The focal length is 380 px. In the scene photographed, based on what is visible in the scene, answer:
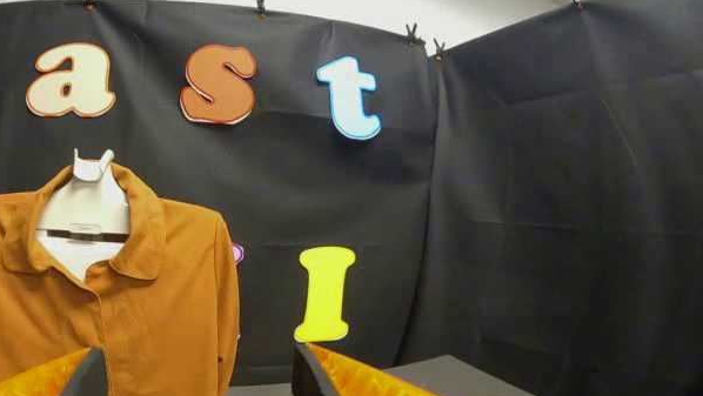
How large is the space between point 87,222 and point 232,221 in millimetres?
503

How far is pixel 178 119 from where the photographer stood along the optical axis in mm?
860

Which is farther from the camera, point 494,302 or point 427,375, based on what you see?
point 494,302

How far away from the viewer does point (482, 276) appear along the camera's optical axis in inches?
44.60

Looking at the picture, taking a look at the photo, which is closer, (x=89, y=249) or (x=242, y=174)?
(x=89, y=249)

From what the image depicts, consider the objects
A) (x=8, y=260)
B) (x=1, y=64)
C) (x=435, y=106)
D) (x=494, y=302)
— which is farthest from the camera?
(x=435, y=106)

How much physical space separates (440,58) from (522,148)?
1.639 feet

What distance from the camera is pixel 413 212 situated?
1198mm

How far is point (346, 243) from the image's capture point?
108.3cm

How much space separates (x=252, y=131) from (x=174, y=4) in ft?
1.598

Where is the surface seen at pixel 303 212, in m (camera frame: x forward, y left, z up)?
(1.016, 0.125, -0.043)

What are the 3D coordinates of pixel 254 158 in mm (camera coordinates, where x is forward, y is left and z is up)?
(963, 246, 118)

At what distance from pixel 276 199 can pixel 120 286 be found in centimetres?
58.3

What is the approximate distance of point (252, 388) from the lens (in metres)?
0.610

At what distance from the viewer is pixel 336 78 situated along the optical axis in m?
1.073

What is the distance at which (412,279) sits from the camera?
120.5 cm

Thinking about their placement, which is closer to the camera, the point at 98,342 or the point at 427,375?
the point at 98,342

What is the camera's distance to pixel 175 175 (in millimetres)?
849

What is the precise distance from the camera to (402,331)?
120.2cm

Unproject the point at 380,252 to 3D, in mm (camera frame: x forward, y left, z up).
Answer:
(1138, -92, -179)

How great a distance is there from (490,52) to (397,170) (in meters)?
0.584

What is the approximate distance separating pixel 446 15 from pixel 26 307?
1.718 m

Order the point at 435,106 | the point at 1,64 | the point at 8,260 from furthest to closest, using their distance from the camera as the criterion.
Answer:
the point at 435,106, the point at 1,64, the point at 8,260
